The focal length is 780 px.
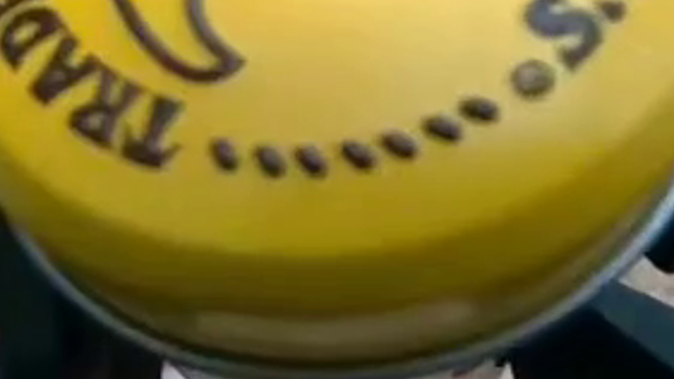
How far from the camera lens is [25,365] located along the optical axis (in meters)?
0.069

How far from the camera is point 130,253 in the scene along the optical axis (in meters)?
0.046

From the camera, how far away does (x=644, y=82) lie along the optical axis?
0.152ft

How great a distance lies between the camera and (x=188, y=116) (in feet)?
0.154

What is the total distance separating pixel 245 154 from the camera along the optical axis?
0.046 meters

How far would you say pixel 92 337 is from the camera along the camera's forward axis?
74mm

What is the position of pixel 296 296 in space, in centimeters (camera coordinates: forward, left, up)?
(4.6, 0.3, -0.6)

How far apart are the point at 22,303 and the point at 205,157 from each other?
35mm

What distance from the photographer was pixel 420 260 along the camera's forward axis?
46 millimetres

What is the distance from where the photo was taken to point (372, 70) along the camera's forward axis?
0.047 m

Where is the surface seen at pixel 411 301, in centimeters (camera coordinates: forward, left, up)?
(4.7, -0.4, -0.7)

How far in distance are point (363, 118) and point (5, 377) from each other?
0.138 feet

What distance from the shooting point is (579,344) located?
8.7cm

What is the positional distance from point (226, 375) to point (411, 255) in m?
0.019

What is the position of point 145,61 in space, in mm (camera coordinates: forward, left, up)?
(48, 12, 8)
